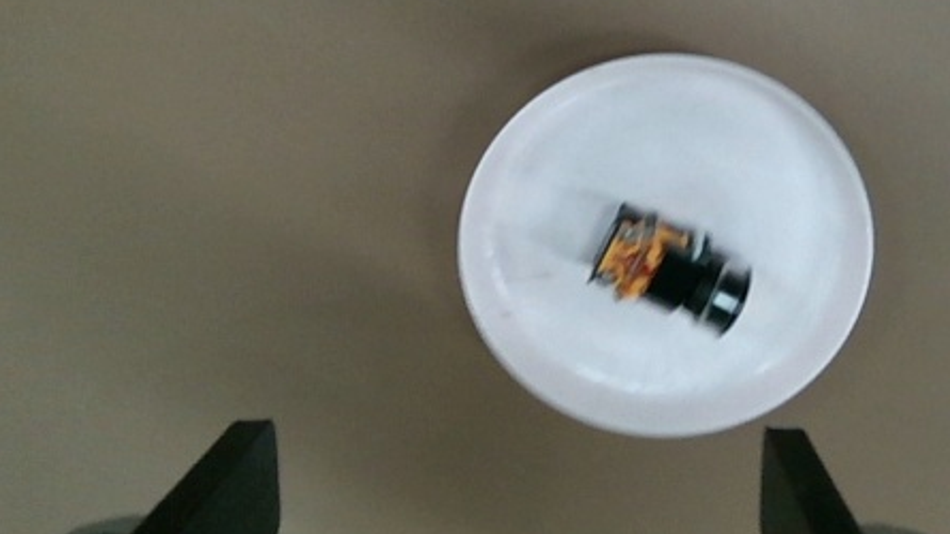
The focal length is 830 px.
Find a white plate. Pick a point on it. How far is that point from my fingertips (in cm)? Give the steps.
Where the fingertips would meet: at (527, 447), depth ≈ 16.4 cm
White plate: at (701, 142), depth ≈ 36.1 cm
Forward = object depth - fingertip depth = 36.1 - 16.4 = 19.7 cm
Right of the fingertips ≈ 6.3 cm
Down from the fingertips ≈ -6.2 cm
Straight-line distance = √(forward² + right² + down²) = √(19.7² + 6.3² + (-6.2)²) = 21.6 cm
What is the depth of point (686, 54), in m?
0.359
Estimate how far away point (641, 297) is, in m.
0.358
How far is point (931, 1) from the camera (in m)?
0.346
